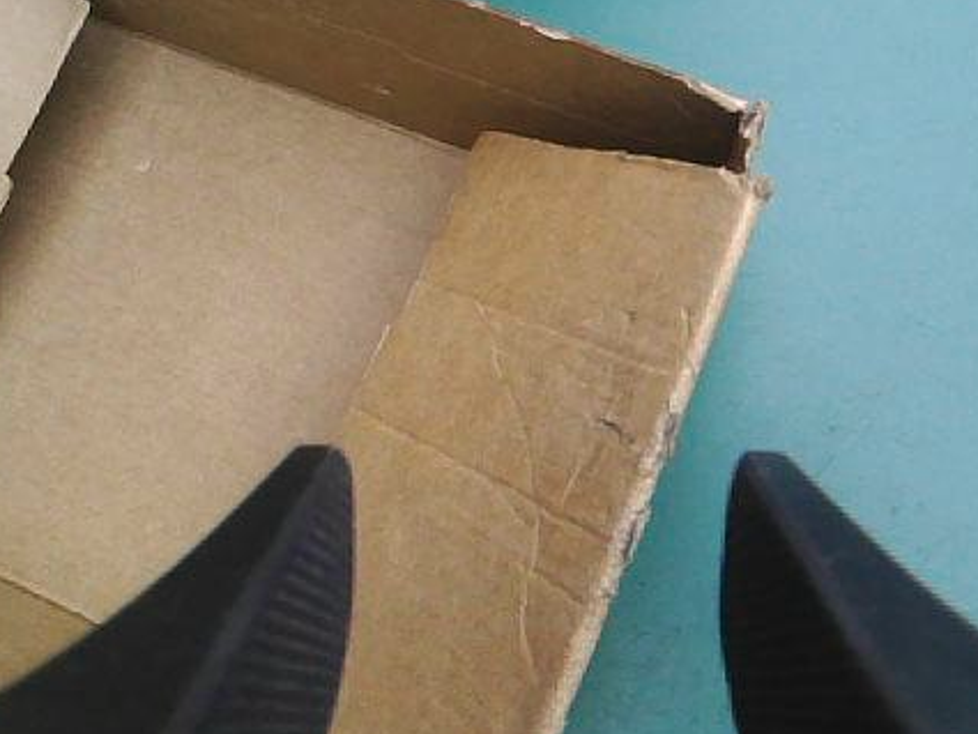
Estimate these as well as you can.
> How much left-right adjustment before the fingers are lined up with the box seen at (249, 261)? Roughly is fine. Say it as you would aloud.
left: eighty-five millimetres
